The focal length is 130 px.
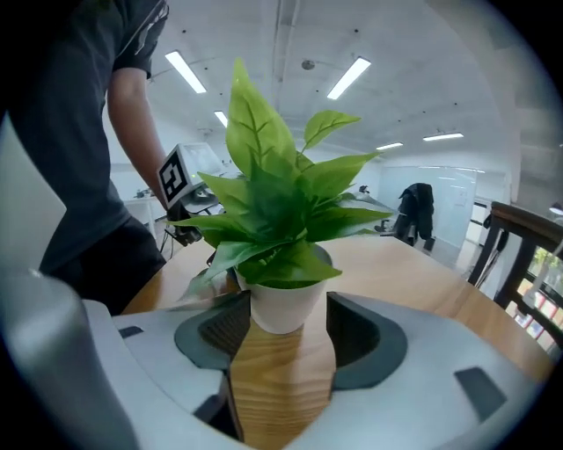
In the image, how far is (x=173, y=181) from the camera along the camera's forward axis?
0.141 metres

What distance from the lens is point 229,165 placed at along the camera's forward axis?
464.8 centimetres

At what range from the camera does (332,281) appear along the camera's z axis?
24.8cm

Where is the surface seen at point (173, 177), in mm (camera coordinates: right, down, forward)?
(-147, -66, 140)

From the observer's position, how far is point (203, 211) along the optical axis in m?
0.174

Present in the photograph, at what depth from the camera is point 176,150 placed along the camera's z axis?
0.432ft

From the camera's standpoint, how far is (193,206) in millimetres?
161

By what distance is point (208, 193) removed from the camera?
18.1cm

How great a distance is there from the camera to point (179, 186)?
0.142 meters

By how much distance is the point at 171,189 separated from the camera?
145 millimetres
